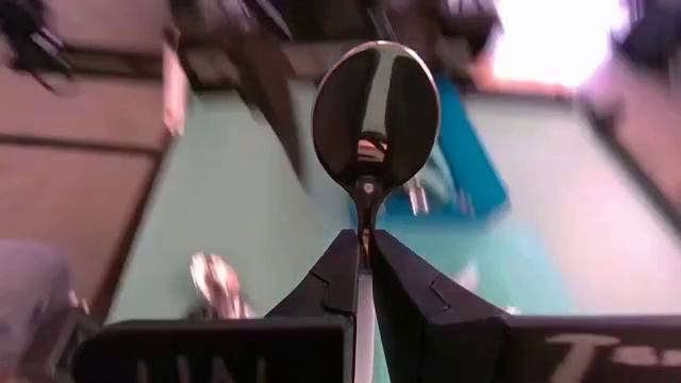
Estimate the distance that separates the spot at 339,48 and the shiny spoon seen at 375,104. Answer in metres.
0.108 m.
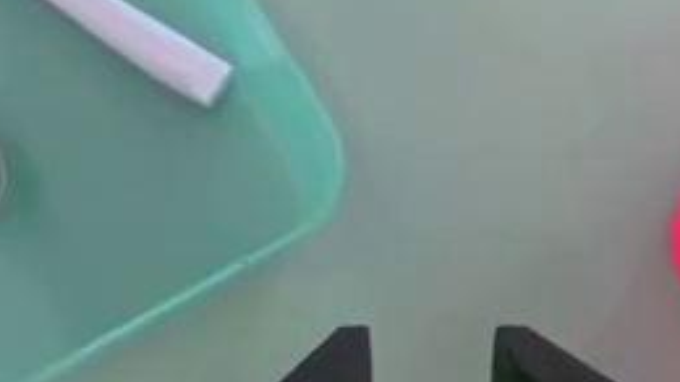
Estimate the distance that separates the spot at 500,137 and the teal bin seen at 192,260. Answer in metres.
0.101 m.
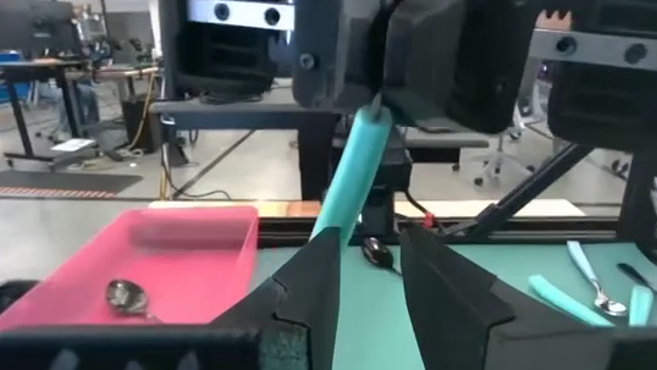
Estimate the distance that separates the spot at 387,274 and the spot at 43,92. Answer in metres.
4.970 m.
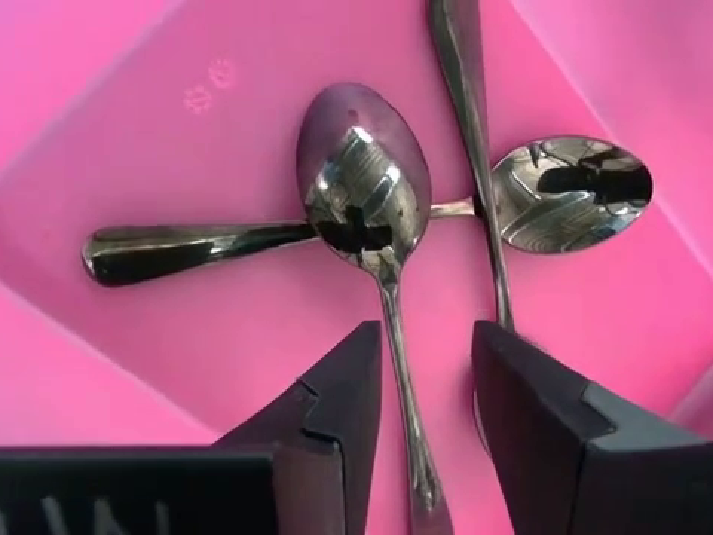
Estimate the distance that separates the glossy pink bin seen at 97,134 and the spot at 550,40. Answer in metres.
0.143 m.
